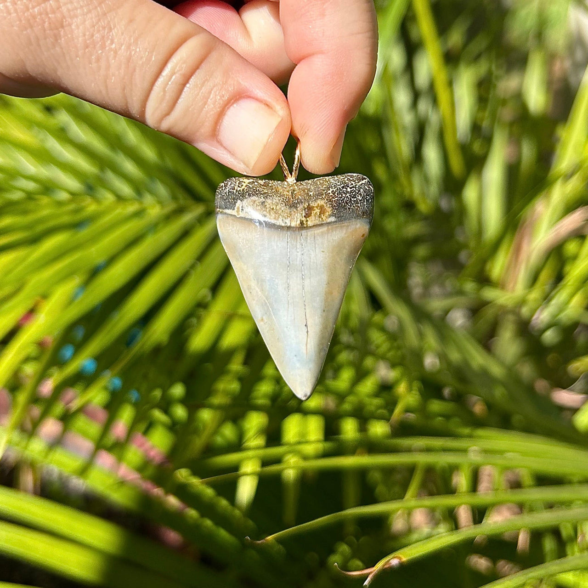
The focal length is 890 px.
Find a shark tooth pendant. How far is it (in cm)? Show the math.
Pixel: (294, 258)
Edge pixels: (296, 149), (300, 398)
Apparent span = sqrt((300 - 296)**2 + (398 - 149)**2) = 249 px
Real span ~ 4.7 cm
Depth = focal length * real span / apparent span = 890 * 4.7 / 249 = 16.8 cm
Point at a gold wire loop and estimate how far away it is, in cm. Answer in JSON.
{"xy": [294, 167], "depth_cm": 18.4}
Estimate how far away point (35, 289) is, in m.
0.211
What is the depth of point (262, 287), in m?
0.170
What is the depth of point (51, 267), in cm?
21.8
